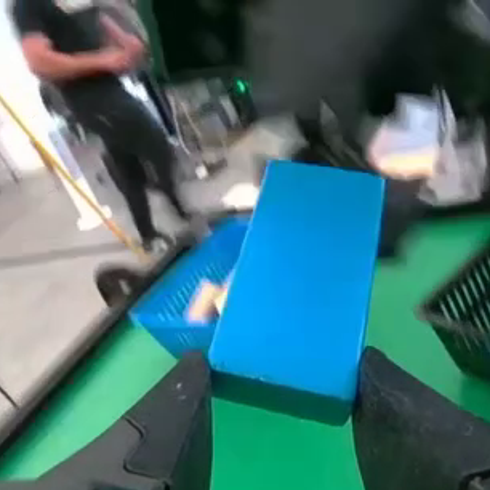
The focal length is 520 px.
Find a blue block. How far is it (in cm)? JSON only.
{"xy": [285, 349], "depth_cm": 10.6}
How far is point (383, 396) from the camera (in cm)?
8.5
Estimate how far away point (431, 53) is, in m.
0.174
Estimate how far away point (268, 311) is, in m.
0.112
